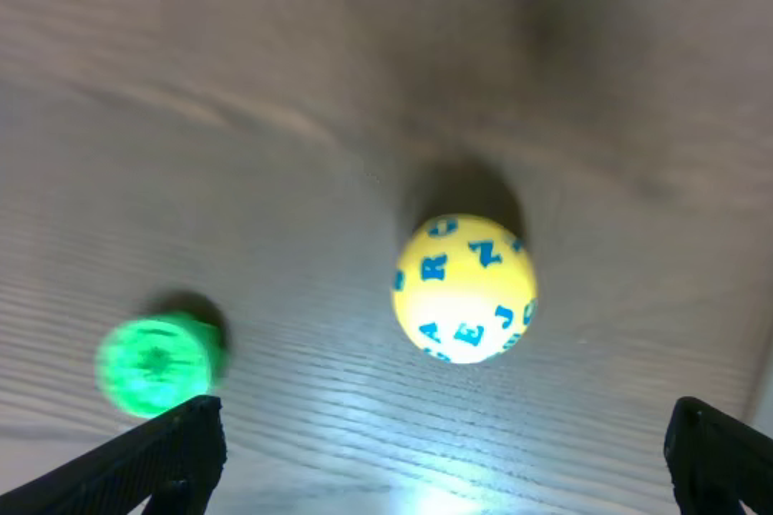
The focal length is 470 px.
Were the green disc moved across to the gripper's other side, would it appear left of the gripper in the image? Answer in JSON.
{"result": "no"}
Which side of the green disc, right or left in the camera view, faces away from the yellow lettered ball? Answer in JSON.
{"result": "left"}
